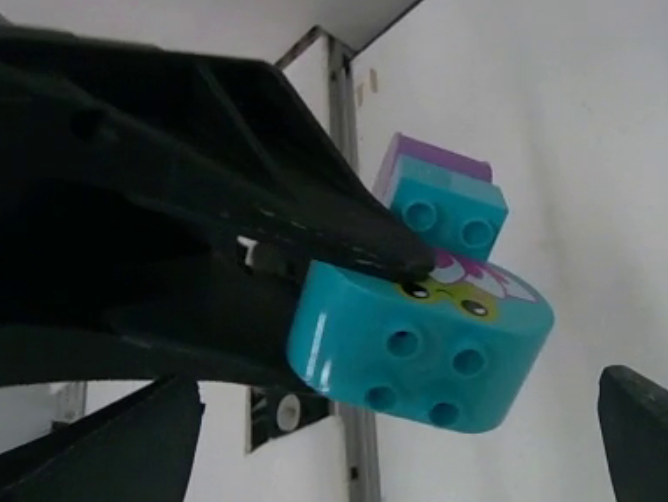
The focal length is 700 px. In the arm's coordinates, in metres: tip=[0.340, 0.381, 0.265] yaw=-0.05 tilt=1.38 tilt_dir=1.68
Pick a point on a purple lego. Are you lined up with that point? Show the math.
Purple lego: pixel (402, 144)
Spot straight below the gripper: (486, 414)
Offset right in the picture ≈ -0.018 m
Offset up in the picture ≈ 0.086 m
Picture right, in the arm's axes = (cos(yaw), sin(yaw)) = (cos(-0.05), sin(-0.05)) = (0.999, -0.050)
Picture up, in the arm's axes = (-sin(yaw), cos(yaw)) = (0.050, 0.999)
Move = offset right × picture right + offset up × picture up = -0.018 × (0.999, -0.050) + 0.086 × (0.050, 0.999) = (-0.014, 0.087) m
Target = tip + move = (0.340, 0.381) + (-0.014, 0.087) = (0.326, 0.468) m
Length of the move = √((-0.014)² + 0.087²) = 0.088 m
Lined up (within 0.02 m)? 0.088 ≥ 0.02, so no
